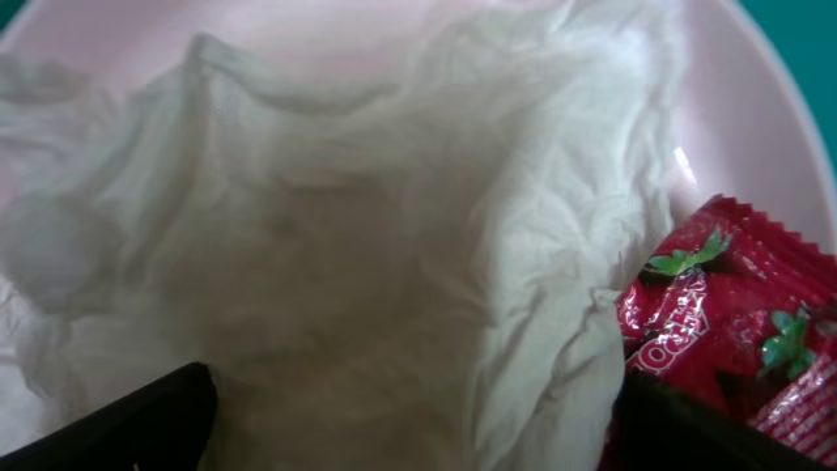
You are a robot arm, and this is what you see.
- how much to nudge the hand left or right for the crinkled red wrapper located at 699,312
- right 2.3 in
